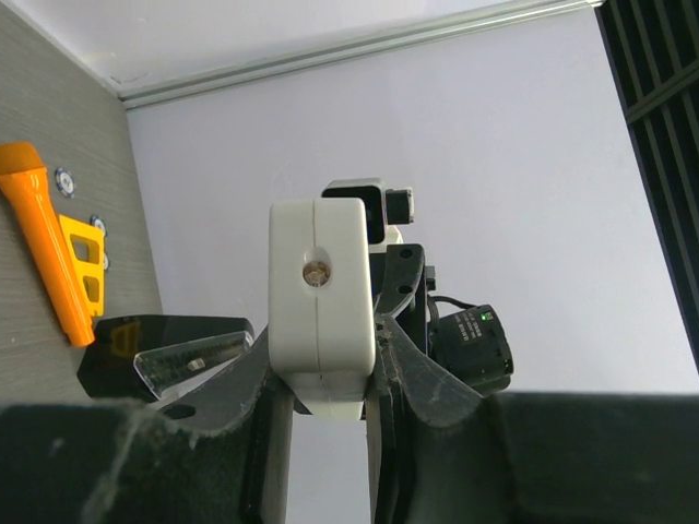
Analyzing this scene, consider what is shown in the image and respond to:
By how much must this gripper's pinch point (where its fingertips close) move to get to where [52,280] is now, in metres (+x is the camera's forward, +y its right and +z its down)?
(0.368, -0.326, 0.001)

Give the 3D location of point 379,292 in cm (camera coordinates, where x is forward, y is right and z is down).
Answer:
(26.6, 1.7, 1.7)

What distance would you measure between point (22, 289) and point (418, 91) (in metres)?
0.732

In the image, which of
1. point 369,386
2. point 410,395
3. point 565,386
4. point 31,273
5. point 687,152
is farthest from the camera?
point 687,152

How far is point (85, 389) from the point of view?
0.559 meters

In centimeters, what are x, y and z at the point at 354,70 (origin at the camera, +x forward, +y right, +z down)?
(91.6, 0.9, -37.3)

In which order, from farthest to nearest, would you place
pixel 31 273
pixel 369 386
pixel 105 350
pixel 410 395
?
1. pixel 105 350
2. pixel 31 273
3. pixel 369 386
4. pixel 410 395

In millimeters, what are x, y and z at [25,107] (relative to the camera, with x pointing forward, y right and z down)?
(567, -396, -189)

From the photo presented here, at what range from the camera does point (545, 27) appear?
923 mm

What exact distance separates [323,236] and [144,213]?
853 millimetres

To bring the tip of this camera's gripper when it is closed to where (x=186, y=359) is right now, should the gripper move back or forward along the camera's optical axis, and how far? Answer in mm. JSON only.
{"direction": "forward", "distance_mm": 437}

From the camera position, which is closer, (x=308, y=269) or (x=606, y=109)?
(x=308, y=269)

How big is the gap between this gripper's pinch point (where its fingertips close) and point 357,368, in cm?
6.3

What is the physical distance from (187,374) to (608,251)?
2.503 ft

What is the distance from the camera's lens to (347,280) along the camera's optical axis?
0.289 feet

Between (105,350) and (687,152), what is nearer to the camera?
(105,350)

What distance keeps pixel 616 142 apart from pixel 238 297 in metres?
0.774

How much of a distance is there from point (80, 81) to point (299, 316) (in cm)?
80.6

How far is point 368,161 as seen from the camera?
0.899 meters

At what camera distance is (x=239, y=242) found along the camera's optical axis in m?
0.884

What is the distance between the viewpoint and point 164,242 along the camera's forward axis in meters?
0.876

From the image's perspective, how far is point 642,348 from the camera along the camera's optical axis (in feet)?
2.828

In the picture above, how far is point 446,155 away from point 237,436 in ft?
2.909

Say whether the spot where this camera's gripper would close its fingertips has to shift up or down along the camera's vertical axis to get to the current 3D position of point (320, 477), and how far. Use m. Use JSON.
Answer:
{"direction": "down", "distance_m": 0.370}

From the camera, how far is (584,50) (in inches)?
36.13

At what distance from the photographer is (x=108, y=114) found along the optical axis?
797 mm
